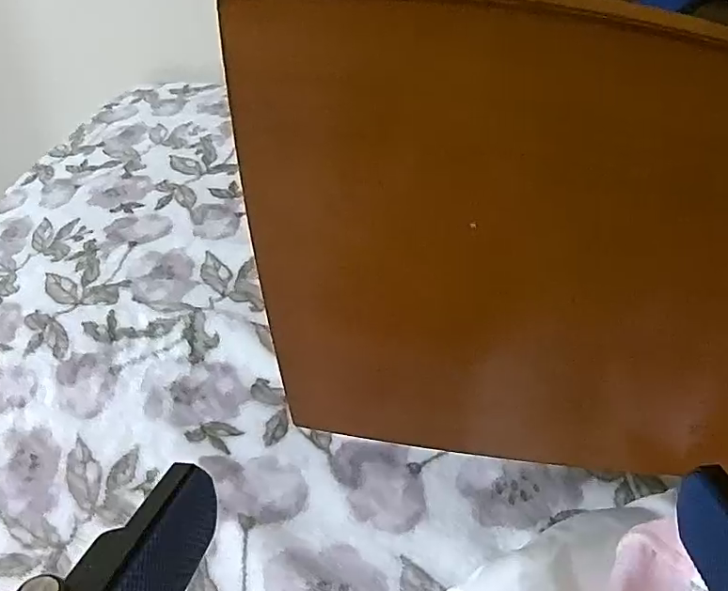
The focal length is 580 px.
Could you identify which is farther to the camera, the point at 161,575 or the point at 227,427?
the point at 227,427

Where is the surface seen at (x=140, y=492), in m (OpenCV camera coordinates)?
(-0.133, 0.113, 0.306)

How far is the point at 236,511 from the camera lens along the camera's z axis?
0.975 feet

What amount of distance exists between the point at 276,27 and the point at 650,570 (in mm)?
182

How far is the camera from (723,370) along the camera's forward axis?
0.14m

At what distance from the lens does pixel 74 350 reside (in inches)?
15.25

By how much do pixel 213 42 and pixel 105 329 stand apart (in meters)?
0.49

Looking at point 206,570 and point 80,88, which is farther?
point 80,88

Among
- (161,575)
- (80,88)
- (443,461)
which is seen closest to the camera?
(161,575)

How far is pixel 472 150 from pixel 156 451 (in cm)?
28.7

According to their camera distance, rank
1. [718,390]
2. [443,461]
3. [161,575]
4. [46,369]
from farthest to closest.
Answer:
[46,369]
[443,461]
[718,390]
[161,575]

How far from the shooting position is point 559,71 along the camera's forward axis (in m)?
0.10

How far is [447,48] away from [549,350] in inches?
3.33

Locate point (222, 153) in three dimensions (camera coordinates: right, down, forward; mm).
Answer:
(-151, -148, 584)

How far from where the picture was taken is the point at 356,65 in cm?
10.8

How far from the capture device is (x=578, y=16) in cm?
9.0

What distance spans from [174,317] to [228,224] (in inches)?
4.46

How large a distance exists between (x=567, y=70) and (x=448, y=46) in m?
0.02

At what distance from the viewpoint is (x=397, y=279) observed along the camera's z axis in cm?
14.3

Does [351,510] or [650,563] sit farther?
[351,510]

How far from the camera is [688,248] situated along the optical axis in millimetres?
116

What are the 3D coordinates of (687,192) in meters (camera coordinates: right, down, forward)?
(0.067, -0.022, 0.107)

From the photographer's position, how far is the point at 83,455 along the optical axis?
1.064 ft
